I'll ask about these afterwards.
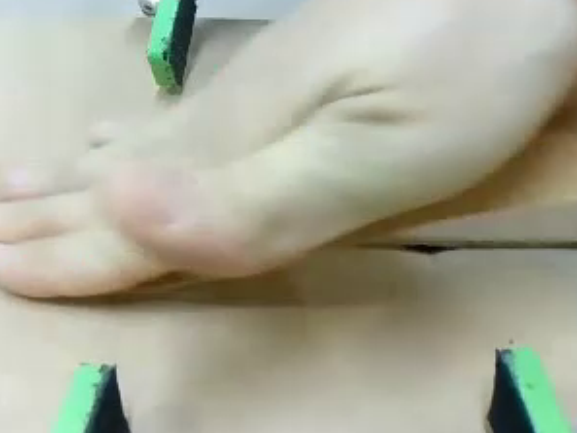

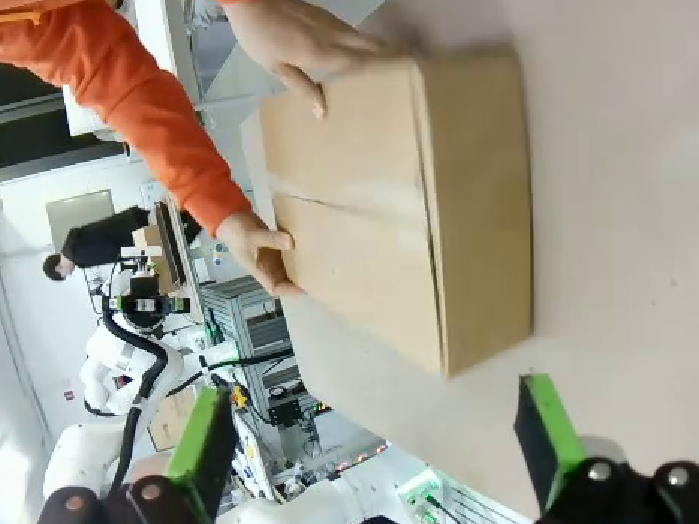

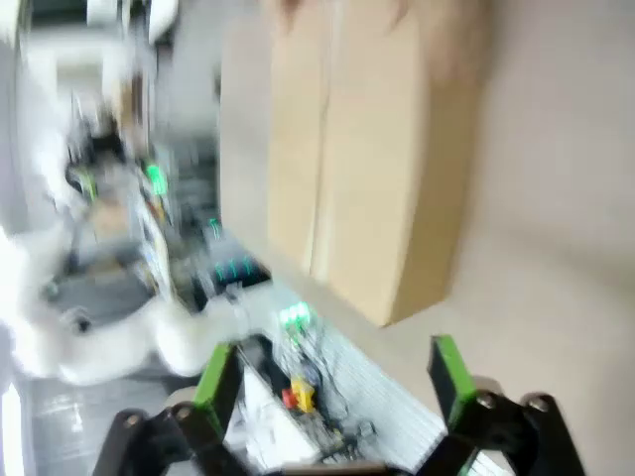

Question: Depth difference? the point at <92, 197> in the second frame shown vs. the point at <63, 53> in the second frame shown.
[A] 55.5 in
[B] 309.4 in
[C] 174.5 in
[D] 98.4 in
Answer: [C] 174.5 in

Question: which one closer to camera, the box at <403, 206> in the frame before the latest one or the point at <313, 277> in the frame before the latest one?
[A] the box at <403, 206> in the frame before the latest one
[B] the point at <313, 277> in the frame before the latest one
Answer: [A] the box at <403, 206> in the frame before the latest one

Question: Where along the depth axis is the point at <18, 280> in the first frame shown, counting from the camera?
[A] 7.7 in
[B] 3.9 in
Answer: [A] 7.7 in

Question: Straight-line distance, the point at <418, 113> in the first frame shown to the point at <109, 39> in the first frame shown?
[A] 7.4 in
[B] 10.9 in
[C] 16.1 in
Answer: [A] 7.4 in

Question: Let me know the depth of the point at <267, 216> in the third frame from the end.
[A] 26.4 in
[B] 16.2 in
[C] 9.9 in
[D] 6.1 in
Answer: [D] 6.1 in

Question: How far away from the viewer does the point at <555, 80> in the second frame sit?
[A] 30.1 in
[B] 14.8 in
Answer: [B] 14.8 in

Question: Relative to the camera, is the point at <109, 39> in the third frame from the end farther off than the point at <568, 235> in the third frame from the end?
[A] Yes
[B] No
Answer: [A] Yes

